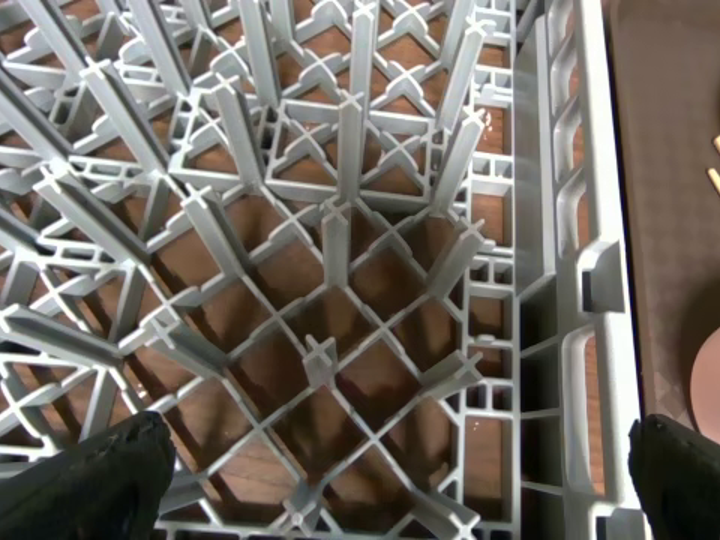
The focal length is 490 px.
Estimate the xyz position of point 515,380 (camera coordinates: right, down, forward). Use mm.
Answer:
(80, 57, 245)

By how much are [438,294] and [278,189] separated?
11.0 centimetres

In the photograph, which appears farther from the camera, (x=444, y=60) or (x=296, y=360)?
(x=444, y=60)

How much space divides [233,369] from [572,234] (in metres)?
0.182

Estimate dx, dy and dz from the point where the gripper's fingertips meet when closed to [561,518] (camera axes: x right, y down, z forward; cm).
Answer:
(7.7, 6.8, 9.8)

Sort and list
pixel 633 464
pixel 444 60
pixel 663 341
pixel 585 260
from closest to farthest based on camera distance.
1. pixel 633 464
2. pixel 585 260
3. pixel 663 341
4. pixel 444 60

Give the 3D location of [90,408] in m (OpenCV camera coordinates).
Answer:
(-0.128, 0.066, 0.242)

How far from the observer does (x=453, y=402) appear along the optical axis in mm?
251

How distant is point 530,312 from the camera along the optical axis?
0.843 feet

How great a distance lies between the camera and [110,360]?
0.800 feet

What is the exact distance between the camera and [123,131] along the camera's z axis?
244 millimetres

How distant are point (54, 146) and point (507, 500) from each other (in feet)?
0.972

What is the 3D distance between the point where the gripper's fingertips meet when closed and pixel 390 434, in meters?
0.163

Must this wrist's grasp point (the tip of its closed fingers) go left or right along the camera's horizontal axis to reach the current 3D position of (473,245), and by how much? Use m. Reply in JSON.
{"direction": "right", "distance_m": 0.040}

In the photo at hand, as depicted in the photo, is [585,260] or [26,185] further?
[26,185]

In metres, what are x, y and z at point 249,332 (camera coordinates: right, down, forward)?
(-0.058, 0.033, 0.263)

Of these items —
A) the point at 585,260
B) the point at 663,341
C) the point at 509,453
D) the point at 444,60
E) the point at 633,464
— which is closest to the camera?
the point at 633,464

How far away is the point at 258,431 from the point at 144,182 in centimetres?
15.0

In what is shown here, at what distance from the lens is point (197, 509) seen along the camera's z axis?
0.229 meters

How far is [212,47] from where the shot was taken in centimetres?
31.8

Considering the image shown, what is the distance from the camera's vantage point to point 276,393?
0.254 metres

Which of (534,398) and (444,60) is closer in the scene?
(534,398)

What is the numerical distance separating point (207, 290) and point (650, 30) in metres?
0.364

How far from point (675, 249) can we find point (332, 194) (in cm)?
21.4

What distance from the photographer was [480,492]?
0.241m

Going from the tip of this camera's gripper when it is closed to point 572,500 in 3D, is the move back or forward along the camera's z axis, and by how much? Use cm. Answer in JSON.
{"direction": "forward", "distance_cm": 8.8}

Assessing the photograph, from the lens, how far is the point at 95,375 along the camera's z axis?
9.89 inches
